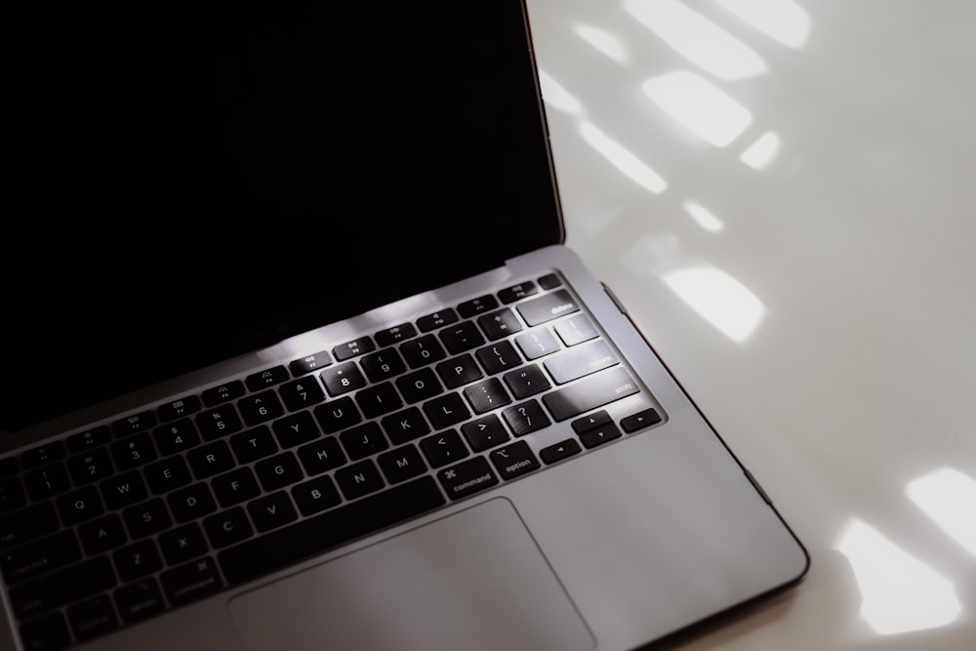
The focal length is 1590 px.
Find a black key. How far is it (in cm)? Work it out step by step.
Location: (328, 530)
Opposite edges: (223, 569), (437, 489)
Size in the image = √((437 - 223)² + (569 - 489)²) = 228 px
Actual size ≈ 9.0 cm
Distance = focal length × actual size / size in the image = 1590 × 9.0 / 228 = 62.8 cm
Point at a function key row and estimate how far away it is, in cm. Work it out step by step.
Location: (324, 359)
Opposite edges: (0, 465), (566, 297)
Size in the image = √((566 - 0)² + (465 - 297)²) = 590 px
Actual size ≈ 25.0 cm
Distance = focal length × actual size / size in the image = 1590 × 25.0 / 590 = 67.4 cm
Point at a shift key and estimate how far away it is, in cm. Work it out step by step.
Location: (61, 588)
Opposite edges: (13, 605), (111, 569)
Size in the image = √((111 - 13)² + (605 - 569)²) = 104 px
Actual size ≈ 4.0 cm
Distance = focal length × actual size / size in the image = 1590 × 4.0 / 104 = 61.2 cm
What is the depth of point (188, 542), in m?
0.621
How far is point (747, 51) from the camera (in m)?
0.850
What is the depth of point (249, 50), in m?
0.622
